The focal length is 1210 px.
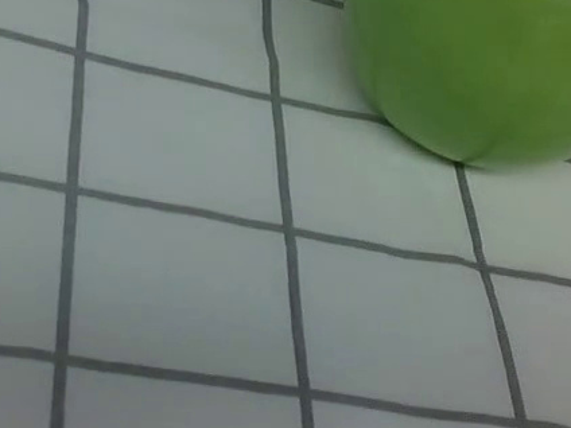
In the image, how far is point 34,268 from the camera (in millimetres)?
235

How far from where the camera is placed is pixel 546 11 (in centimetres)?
25.0

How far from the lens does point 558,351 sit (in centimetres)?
27.1

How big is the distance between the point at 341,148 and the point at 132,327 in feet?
0.250

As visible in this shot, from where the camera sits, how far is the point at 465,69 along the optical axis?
0.258m

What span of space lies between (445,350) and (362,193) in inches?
1.65

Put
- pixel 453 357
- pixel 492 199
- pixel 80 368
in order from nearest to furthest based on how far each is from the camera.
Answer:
pixel 80 368 → pixel 453 357 → pixel 492 199

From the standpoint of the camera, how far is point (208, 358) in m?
0.236

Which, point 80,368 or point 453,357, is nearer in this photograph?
point 80,368

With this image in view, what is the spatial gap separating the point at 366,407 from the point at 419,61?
75 mm

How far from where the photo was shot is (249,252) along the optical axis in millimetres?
256

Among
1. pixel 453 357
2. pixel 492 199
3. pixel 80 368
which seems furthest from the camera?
pixel 492 199

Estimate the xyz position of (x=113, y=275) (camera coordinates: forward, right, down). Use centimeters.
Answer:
(24.0, -3.4, 1.2)

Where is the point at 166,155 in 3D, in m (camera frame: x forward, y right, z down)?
(0.264, -0.026, -0.013)

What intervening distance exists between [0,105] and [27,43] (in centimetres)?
2.1

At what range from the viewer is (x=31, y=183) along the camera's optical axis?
0.810ft

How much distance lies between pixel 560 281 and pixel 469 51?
0.205ft

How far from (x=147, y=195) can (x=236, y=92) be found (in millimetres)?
42

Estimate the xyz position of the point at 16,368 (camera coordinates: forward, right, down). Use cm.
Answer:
(22.0, -4.9, 2.8)

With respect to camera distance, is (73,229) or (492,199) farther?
(492,199)

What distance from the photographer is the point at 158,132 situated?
0.268 metres

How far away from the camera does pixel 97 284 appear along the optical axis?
238mm
